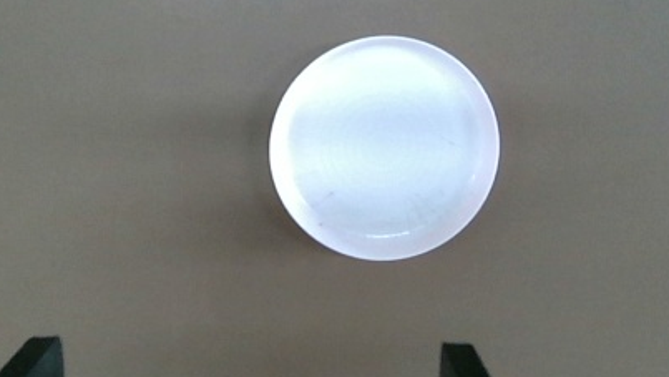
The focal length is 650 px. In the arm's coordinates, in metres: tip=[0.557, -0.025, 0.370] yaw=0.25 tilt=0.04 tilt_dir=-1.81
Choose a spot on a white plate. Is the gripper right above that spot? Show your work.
White plate: pixel (385, 128)
Spot straight below the gripper: (289, 132)
Offset right in the picture ≈ 0.080 m
Offset up in the picture ≈ 0.000 m
Picture right, in the arm's axes = (cos(yaw), sin(yaw)) = (cos(0.25), sin(0.25)) = (0.969, 0.247)
Picture up, in the arm's axes = (-sin(yaw), cos(yaw)) = (-0.247, 0.969)
Move = offset right · picture right + offset up · picture up = 0.080 · (0.969, 0.247) + 0.000 · (-0.247, 0.969) = (0.078, 0.020) m
Goal = tip + move = (0.557, -0.025) + (0.078, 0.020) = (0.635, -0.005) m
Distance to move = √(0.078² + 0.020²) = 0.081 m
Lined up (within 0.02 m)? 0.081 ≥ 0.02, so no
